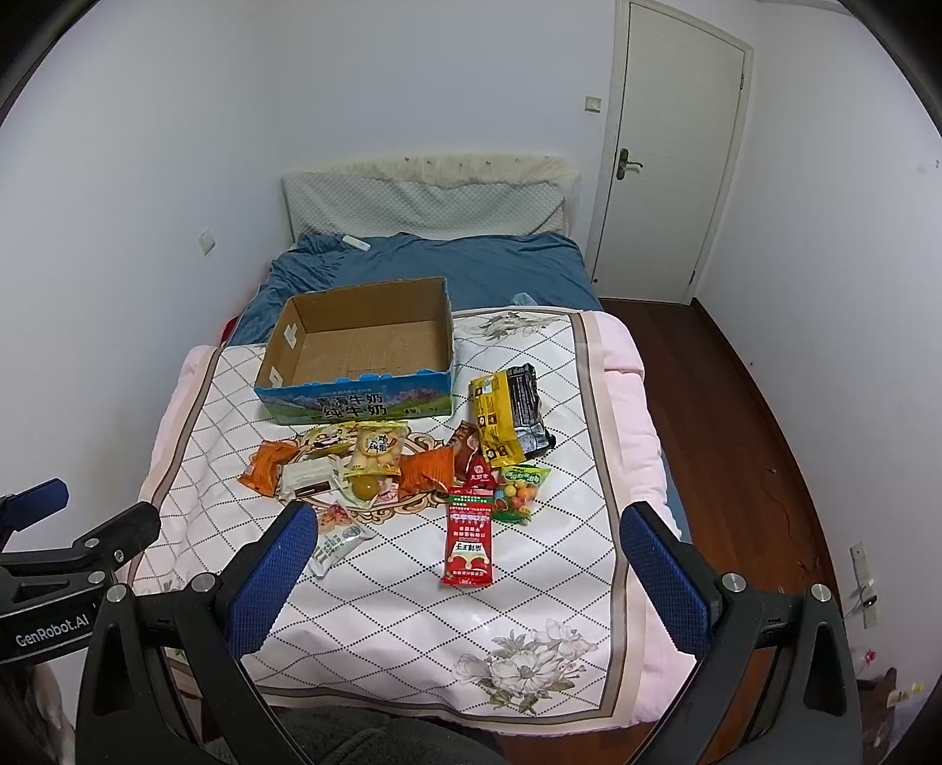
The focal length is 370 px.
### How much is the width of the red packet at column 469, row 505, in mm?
60 mm.

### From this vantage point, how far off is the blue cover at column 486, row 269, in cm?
149.3 cm.

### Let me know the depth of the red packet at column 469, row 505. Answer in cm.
49.5 cm.

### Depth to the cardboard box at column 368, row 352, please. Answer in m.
0.733 m.

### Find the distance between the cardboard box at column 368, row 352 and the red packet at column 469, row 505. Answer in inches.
15.8 in.

